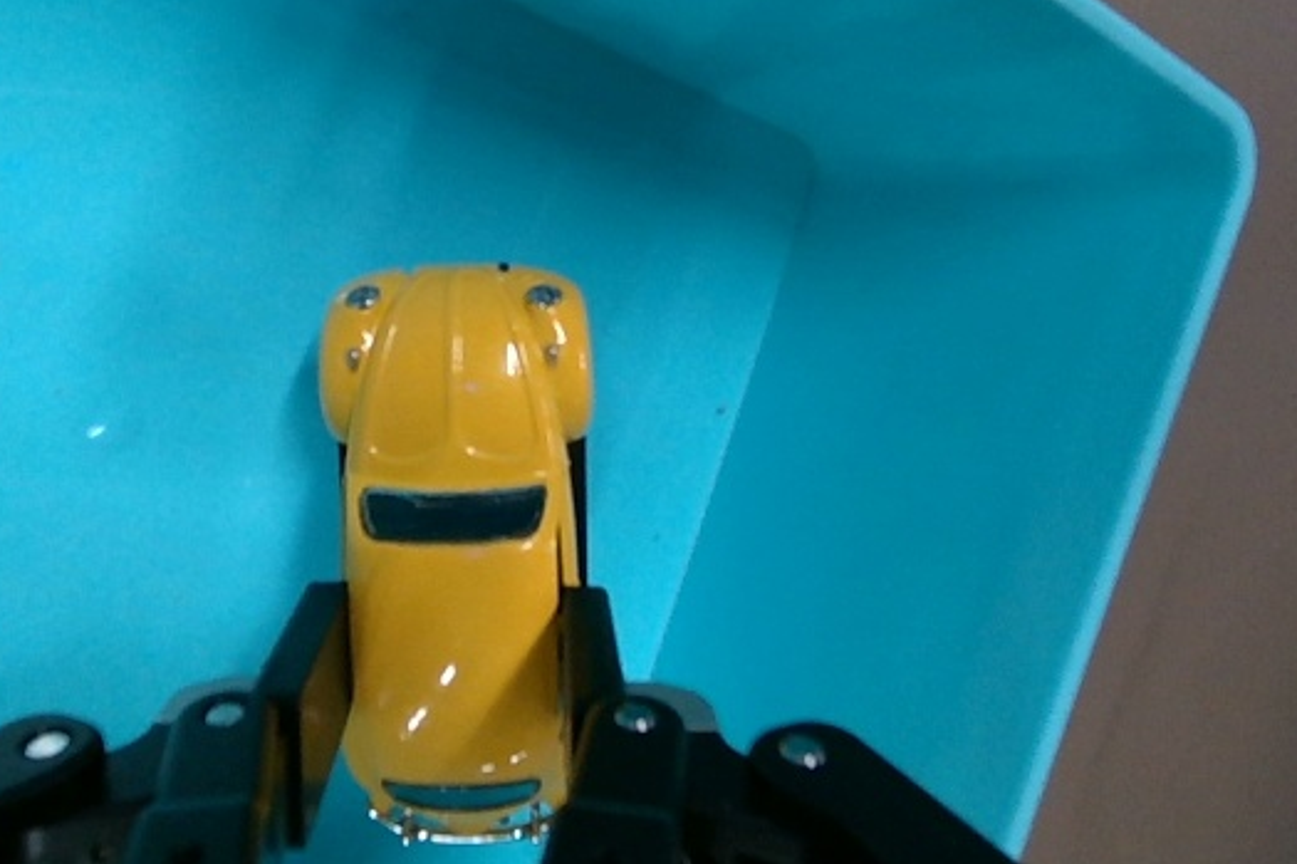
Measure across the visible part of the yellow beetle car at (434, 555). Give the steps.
True span: about 3.8 cm
Edge pixels: (345, 561), (583, 546)
Span in the image = sqrt((583 - 345)^2 + (561 - 546)^2) = 238 px
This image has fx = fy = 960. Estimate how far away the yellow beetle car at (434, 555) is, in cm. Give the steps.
Depth = focal length * true span / span in the image = 960 * 3.8 / 238 = 15.3 cm
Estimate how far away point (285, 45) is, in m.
0.194
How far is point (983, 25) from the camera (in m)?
0.163
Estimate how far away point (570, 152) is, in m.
0.226
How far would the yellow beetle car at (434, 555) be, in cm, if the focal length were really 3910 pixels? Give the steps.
Depth = focal length * true span / span in the image = 3910 * 3.8 / 238 = 62.4 cm
